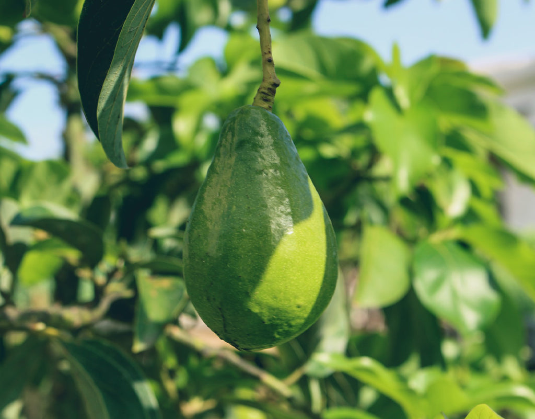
**camera distance: the sunlit leaf at (65, 228) less than the green avocado at (258, 238)? Reply YES or NO.**
NO

**I'd like the distance from the camera to the twig at (229, 359).**
Approximately 63.5 cm

**Range to the leaf at (404, 138)?**
Approximately 67.3 cm

**Need depth of the point at (31, 189) from the camera.**
Approximately 76.2 cm

